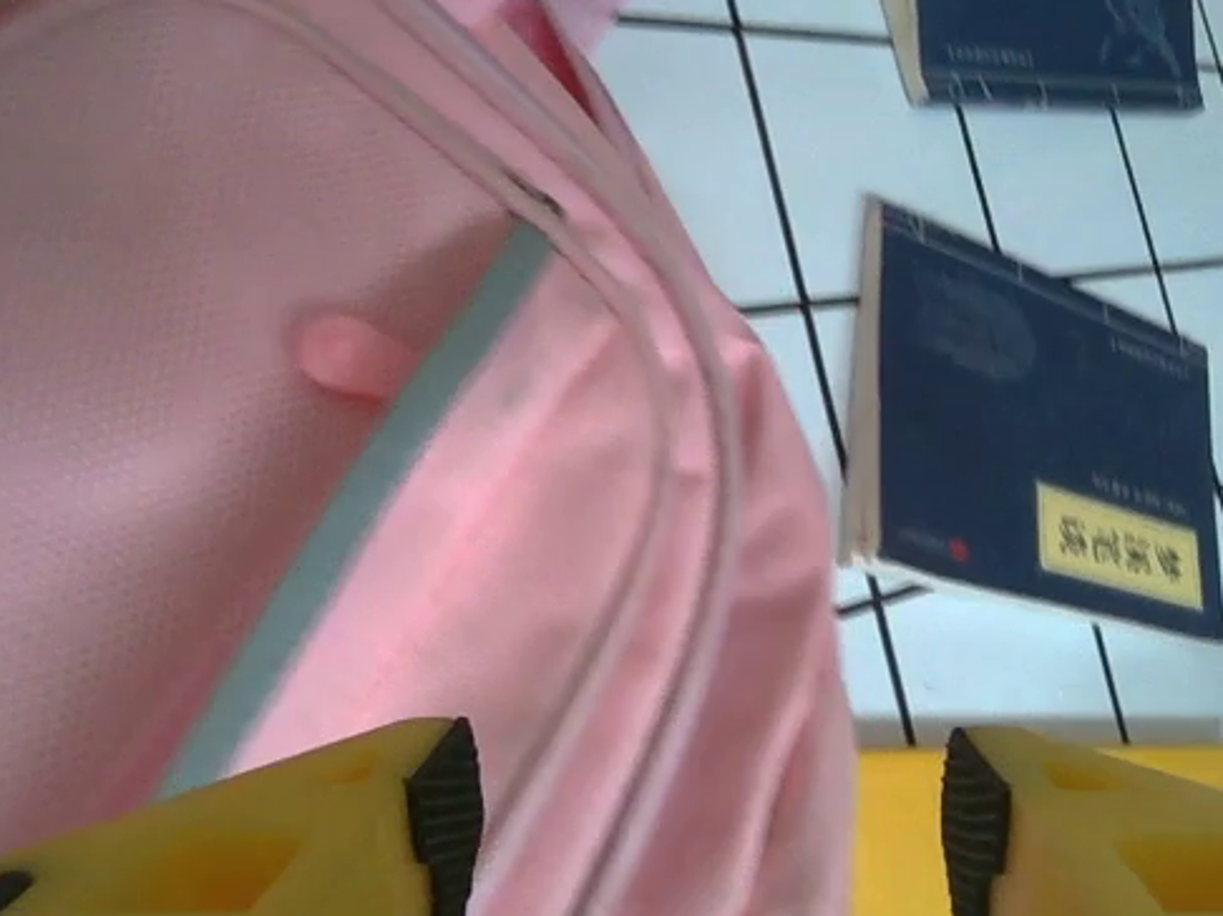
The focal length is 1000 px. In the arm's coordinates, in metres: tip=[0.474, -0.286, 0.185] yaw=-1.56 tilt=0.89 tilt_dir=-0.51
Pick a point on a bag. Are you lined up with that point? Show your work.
Bag: at (197, 356)
Going straight down, the gripper lands at: (326, 726)
Error right in the picture ~ -0.042 m
Error up in the picture ~ 0.063 m
Picture right, in the arm's axes = (cos(yaw), sin(yaw)) = (cos(-1.56), sin(-1.56)) = (0.011, -1.000)
Picture up, in the arm's axes = (-sin(yaw), cos(yaw)) = (1.000, 0.011)
Move = error right * picture right + error up * picture up = -0.042 * (0.011, -1.000) + 0.063 * (1.000, 0.011) = (0.063, 0.043) m
Goal = tip + move = (0.474, -0.286) + (0.063, 0.043) = (0.537, -0.243) m
Length of the move = sqrt(0.063**2 + 0.043**2) = 0.076 m
Lined up (within 0.02 m)? 0.076 >= 0.02, so no
